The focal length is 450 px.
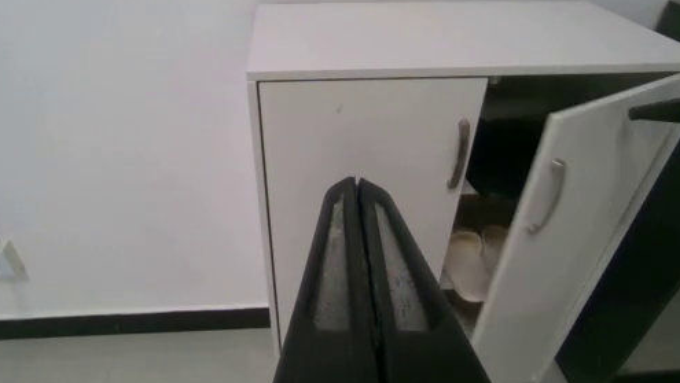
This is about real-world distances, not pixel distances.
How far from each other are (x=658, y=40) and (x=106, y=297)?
3.811 feet

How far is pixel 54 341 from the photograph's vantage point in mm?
1091

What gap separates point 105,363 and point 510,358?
3.038 feet

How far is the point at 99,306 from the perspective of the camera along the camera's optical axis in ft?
3.498

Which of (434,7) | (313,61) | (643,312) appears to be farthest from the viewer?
(643,312)

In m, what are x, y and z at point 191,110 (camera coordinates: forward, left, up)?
(0.808, 0.268, 0.145)

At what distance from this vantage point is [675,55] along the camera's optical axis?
560 mm

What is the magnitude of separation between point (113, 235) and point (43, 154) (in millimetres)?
217

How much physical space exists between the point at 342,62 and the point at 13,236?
2.777 feet

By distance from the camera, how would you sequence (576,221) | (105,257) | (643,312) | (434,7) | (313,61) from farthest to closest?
(105,257) > (643,312) > (434,7) > (576,221) > (313,61)

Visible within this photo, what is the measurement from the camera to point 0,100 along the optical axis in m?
0.757

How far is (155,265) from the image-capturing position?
101.0 cm

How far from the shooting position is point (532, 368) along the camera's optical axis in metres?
0.883

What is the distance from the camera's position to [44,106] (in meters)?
0.773

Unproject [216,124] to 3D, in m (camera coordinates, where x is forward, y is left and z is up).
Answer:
(0.829, 0.229, 0.123)

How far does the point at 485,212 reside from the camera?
0.936 m

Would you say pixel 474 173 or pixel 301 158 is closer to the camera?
pixel 301 158

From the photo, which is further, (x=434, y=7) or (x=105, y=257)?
(x=105, y=257)

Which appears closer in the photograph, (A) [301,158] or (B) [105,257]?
(A) [301,158]

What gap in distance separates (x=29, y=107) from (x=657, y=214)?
111.4cm

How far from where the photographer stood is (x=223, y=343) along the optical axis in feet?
3.650

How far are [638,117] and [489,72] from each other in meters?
0.186

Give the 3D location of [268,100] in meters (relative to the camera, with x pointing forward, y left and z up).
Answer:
(0.496, 0.079, 0.098)
